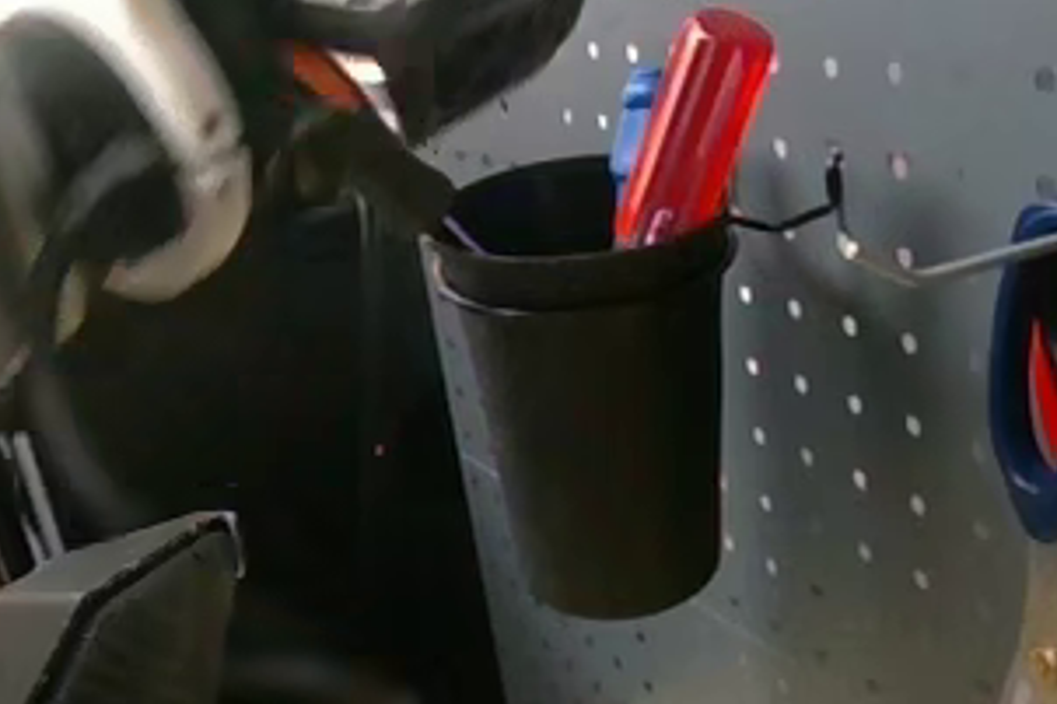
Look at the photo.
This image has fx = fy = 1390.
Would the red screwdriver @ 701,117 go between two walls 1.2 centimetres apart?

No

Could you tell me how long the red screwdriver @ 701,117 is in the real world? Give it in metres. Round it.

I'd put the red screwdriver @ 701,117 at 0.06 metres.

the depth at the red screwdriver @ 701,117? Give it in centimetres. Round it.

That's 33 centimetres.

